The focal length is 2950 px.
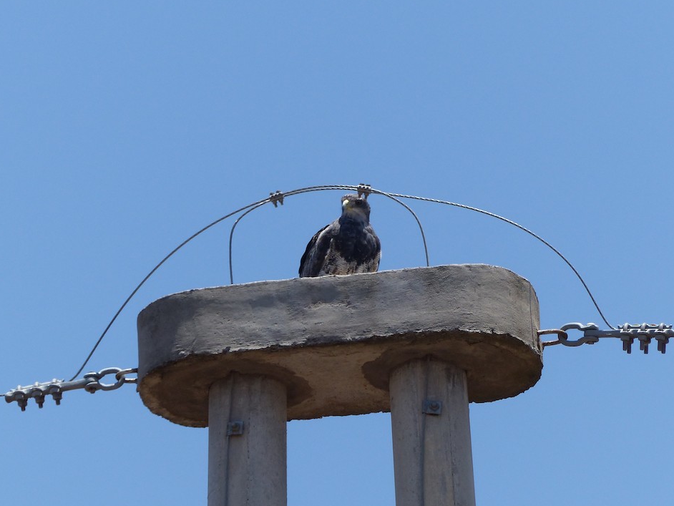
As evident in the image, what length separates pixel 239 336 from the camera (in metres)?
16.2

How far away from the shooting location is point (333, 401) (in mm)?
17345

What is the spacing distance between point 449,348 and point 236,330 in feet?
3.88

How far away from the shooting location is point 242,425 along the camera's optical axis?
1620 cm

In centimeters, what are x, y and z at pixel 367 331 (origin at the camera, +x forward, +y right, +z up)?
(1588, 16, -42)

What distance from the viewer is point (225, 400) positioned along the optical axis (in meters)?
16.5

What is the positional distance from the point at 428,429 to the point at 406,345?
506 mm

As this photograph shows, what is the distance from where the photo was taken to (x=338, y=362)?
53.6ft

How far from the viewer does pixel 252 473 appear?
15867 mm

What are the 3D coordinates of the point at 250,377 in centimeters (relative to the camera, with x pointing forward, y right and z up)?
(1655, -48, -70)

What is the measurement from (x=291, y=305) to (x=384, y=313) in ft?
1.84

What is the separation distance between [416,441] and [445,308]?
748 mm

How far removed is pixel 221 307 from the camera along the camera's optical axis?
1636 cm

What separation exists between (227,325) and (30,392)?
5.92 ft

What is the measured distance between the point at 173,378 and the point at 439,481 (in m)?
2.02

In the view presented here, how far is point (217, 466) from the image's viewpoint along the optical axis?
1603 cm

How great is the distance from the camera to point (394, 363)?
16.3 meters

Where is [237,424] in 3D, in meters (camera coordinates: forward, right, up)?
(16.20, -0.55, -0.94)
